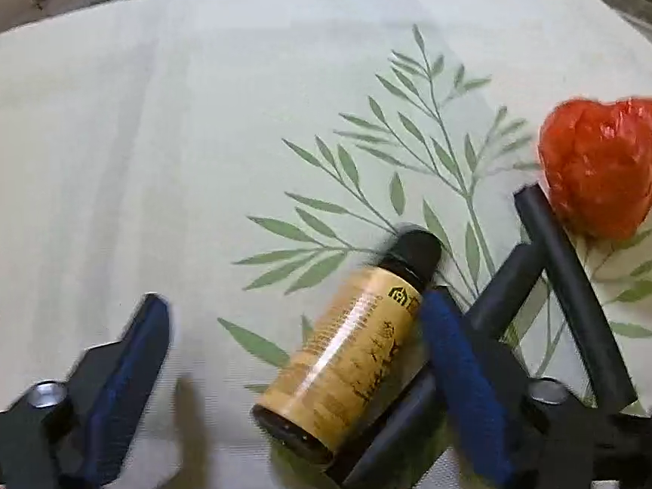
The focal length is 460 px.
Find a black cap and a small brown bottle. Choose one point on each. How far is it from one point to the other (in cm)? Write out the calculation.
Black cap: at (417, 251), depth ≈ 13.4 cm
Small brown bottle: at (317, 398), depth ≈ 9.8 cm
Difference in the image plane ≈ 4.2 cm
Depth difference = 13.4 − 9.8 = 3.6 cm
Straight-line distance = √(difference in the image plane² + depth difference²) = √(4.2² + 3.6²) = 5.5 cm
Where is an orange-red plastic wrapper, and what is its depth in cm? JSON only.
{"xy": [610, 159], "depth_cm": 12.3}
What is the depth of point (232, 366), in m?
0.13
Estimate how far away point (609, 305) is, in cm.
12.9
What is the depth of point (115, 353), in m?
0.09
